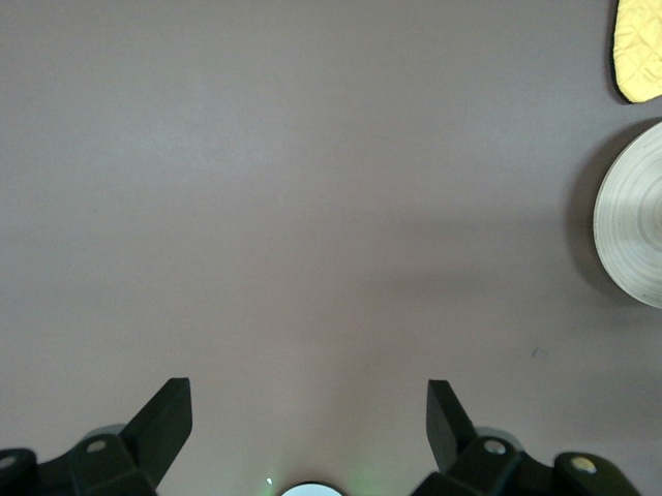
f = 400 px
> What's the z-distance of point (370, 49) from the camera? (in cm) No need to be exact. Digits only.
59
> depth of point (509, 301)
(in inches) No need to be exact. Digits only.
26
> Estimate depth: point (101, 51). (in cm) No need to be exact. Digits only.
58
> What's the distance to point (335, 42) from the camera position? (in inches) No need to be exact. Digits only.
23
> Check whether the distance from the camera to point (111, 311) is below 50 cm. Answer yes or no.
no
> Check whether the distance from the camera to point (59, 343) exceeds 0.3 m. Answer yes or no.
yes
